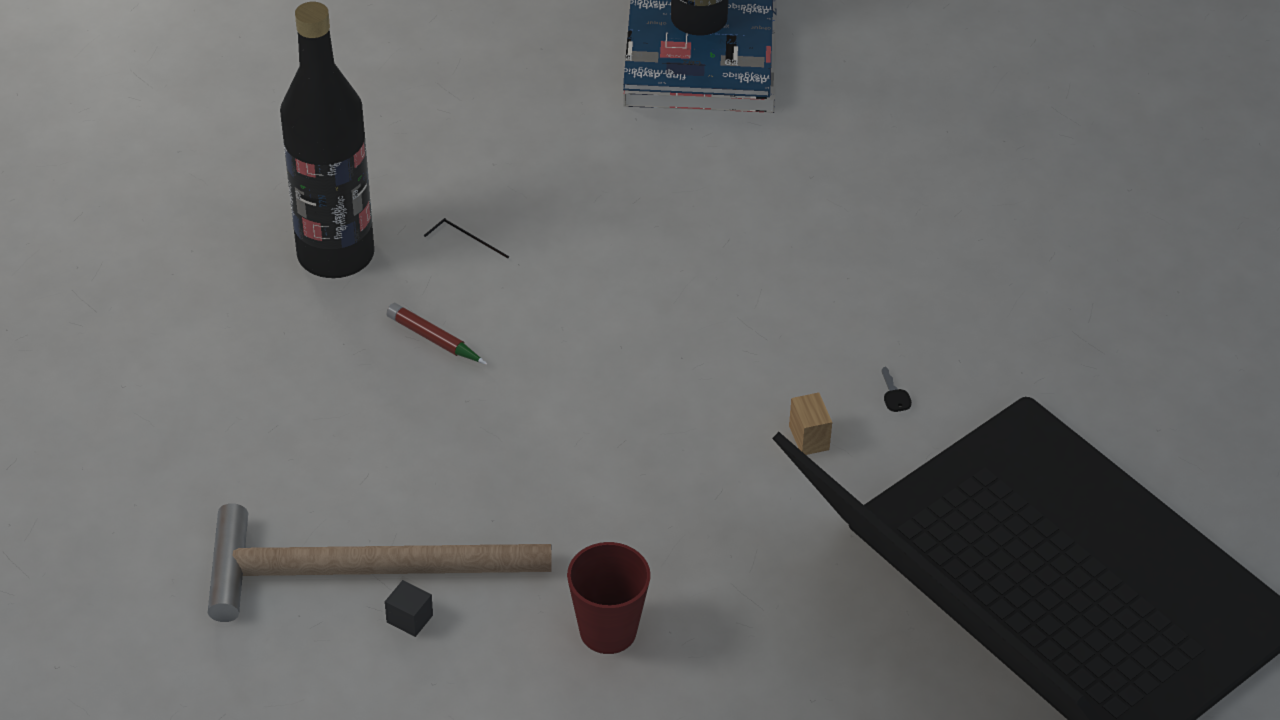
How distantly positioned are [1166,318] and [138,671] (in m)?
1.022

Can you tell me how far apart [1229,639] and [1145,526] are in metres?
0.135

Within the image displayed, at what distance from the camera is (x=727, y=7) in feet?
8.971

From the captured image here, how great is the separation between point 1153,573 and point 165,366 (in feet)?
3.037

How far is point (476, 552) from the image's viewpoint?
2.269 m

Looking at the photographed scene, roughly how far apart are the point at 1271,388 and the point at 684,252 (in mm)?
575

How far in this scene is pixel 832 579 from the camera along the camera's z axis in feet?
7.503

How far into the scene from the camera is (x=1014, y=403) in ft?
7.918

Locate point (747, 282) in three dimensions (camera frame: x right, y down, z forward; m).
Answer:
(0.104, -0.075, 2.530)

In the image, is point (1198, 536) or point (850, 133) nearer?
point (1198, 536)

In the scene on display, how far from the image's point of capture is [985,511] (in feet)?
7.631

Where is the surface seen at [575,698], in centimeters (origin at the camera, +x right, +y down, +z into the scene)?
(-5.4, 28.5, 219.7)

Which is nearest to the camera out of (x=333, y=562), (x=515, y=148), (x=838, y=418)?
(x=333, y=562)

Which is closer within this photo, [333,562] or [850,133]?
[333,562]

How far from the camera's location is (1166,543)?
7.560ft

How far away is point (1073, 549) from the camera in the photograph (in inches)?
90.43

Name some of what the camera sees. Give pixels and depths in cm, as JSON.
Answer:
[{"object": "marker", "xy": [431, 332], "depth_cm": 246.0}, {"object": "block", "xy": [409, 608], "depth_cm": 222.1}]

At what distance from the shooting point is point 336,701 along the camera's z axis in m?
2.192
